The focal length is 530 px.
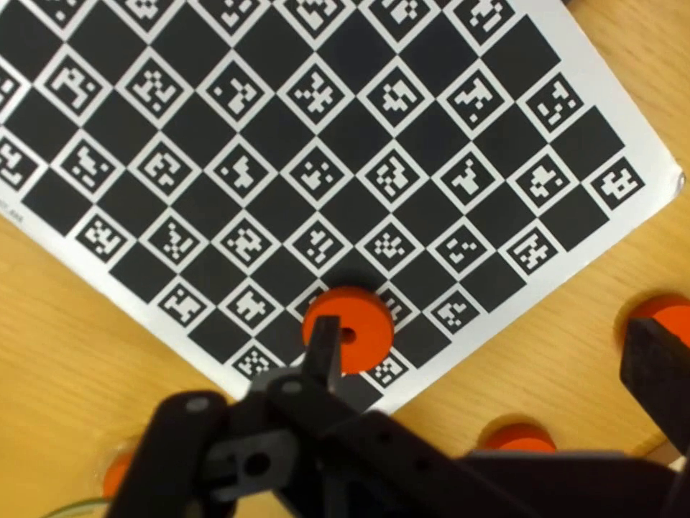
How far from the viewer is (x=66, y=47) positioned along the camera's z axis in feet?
0.620

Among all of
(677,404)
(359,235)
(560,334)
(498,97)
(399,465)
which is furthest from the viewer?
(560,334)

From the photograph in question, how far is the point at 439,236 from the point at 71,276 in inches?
6.03

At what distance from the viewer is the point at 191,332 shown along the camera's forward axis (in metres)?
0.228

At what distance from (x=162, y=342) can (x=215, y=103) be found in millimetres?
109

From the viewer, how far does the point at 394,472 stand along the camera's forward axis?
0.082 meters

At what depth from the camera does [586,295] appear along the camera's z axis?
228 millimetres

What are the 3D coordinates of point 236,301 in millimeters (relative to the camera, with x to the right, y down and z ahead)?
(-45, 17, 221)

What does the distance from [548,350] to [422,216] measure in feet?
0.308

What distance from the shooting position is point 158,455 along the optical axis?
0.313 ft

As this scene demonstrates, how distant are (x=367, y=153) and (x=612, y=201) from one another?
0.095 metres

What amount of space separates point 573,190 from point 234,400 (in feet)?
0.558

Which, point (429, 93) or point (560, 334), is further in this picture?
point (560, 334)

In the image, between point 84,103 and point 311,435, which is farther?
point 84,103

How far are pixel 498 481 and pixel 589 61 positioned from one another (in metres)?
0.150

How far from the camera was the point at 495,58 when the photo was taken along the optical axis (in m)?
0.179

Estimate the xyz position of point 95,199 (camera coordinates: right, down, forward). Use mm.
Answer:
(-95, -23, 209)

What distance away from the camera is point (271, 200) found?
8.03 inches

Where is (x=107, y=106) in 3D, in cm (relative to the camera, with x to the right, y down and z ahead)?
(-8.4, -5.5, 19.5)

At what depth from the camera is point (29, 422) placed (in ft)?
0.832

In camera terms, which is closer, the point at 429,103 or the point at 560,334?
the point at 429,103

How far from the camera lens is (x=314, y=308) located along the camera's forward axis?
210 mm

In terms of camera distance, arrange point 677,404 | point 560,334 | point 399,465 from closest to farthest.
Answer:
1. point 399,465
2. point 677,404
3. point 560,334
